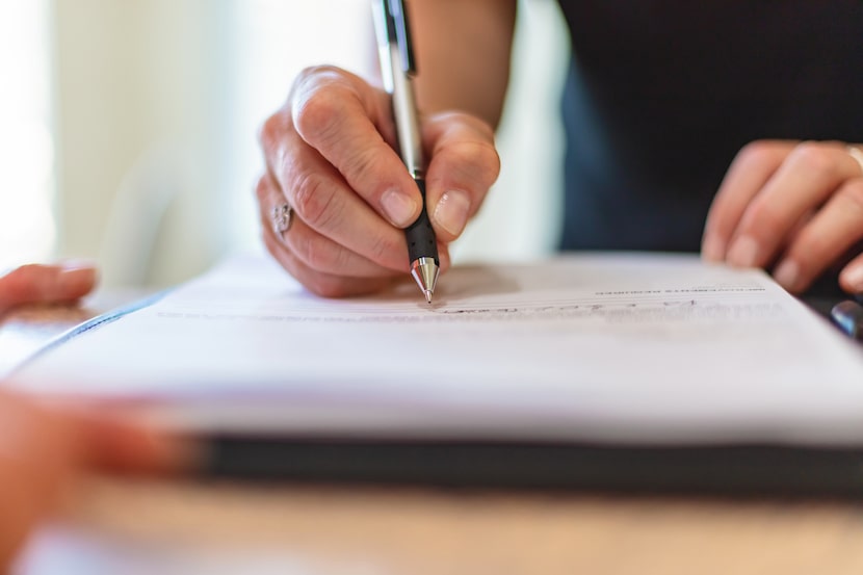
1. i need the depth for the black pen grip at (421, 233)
Approximately 0.456 metres
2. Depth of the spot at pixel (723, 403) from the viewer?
Approximately 0.299 metres
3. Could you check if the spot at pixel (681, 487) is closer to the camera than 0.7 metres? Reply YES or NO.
YES
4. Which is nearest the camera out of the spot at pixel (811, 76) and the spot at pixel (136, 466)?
The spot at pixel (136, 466)
